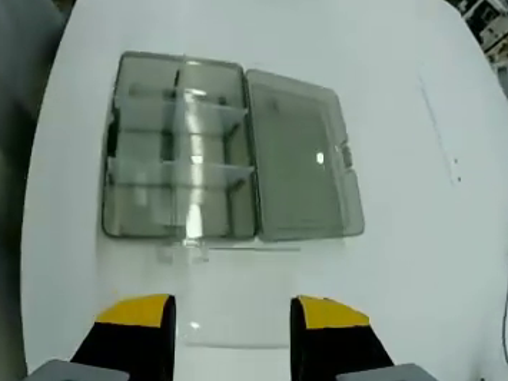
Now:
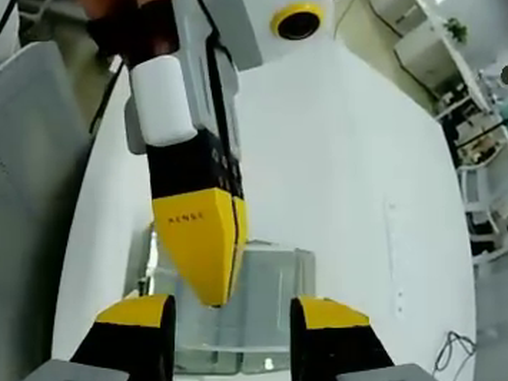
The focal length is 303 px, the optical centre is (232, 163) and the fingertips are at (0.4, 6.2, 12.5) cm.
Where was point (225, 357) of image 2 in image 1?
[239, 216]
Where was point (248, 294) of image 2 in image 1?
[257, 137]
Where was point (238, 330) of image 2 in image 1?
[253, 182]
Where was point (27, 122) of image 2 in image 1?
out of view
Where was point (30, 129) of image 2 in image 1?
out of view
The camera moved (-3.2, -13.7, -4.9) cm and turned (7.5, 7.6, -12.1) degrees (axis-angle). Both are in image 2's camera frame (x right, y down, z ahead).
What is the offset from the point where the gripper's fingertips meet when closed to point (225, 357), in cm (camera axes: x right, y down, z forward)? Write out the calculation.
Match in image 1: (239, 216)
Lens distortion: too large to triangulate
Depth ~ 29.0 cm
Right of the camera ~ -0.8 cm
Down from the camera ~ 21.8 cm
Offset = (right, down, depth) - fingertips = (-0.8, 21.8, 29.0) - (0.4, 6.2, 12.5) = (-1.2, 15.6, 16.5) cm
Between the fingers? no
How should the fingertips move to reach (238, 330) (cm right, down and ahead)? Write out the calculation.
Match in image 1: (253, 182)
Lens distortion: too large to triangulate
Depth ~ 29.9 cm
Right of the camera ~ 0.6 cm
Down from the camera ~ 18.4 cm
Offset = (right, down, depth) - fingertips = (0.6, 18.4, 29.9) - (0.4, 6.2, 12.5) = (0.2, 12.2, 17.4) cm
Between the fingers? no
